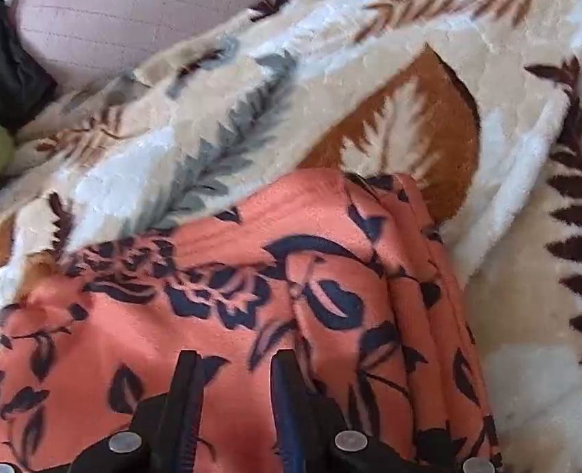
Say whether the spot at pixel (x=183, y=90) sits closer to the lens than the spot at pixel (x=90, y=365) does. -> no
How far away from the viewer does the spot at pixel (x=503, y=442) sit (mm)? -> approximately 132 millimeters
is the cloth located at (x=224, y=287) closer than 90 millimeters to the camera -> no
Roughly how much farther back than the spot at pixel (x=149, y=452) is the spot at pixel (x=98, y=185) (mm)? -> approximately 259 millimeters
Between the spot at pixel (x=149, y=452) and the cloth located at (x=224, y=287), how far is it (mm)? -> approximately 98 millimeters
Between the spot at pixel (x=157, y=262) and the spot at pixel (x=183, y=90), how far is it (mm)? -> approximately 242 millimeters
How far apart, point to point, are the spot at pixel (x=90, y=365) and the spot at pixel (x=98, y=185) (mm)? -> approximately 203 millimeters
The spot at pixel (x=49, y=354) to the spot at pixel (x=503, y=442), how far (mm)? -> approximately 212 millimeters
